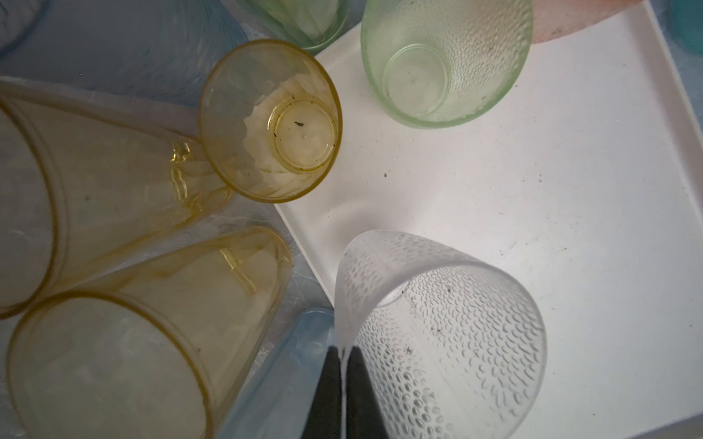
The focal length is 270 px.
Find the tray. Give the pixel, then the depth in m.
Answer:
(552, 224), 0.205 m

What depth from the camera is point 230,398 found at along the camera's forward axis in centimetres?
10.9

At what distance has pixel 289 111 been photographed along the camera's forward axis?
19.7cm

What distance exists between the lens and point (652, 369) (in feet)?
0.728

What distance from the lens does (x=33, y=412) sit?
0.105 m

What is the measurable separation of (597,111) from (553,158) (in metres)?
0.038

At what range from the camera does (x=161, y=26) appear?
108mm

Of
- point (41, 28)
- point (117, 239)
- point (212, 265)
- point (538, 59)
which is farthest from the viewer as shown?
point (538, 59)

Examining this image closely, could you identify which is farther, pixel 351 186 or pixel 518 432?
pixel 518 432

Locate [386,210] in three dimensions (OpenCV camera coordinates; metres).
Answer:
(0.028, -0.007, 0.213)

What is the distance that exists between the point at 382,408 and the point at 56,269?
0.135m

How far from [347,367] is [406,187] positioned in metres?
0.148

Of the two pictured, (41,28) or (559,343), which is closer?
(41,28)

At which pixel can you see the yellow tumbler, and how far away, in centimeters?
(269, 120), 19.8 centimeters

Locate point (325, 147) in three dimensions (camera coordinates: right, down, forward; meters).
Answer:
(-0.021, -0.052, 0.203)

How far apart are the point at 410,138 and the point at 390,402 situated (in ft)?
0.515

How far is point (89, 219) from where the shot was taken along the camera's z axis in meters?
0.098

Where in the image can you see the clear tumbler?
(448, 348)

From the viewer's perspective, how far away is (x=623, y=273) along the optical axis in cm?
20.8

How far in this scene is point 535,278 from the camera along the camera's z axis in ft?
0.704
